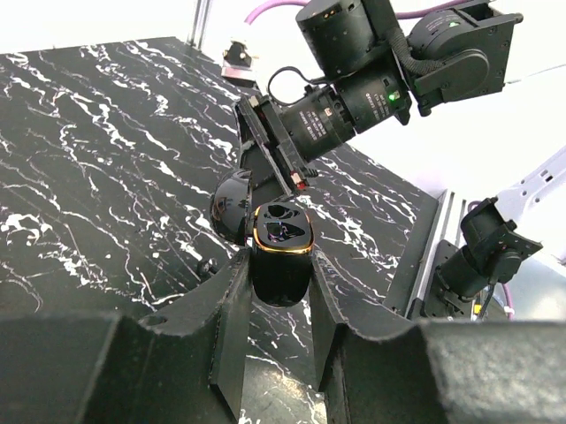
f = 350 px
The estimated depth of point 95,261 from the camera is 0.359 m.
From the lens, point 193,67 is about 0.753 m away.
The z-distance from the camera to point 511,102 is 0.649 m.
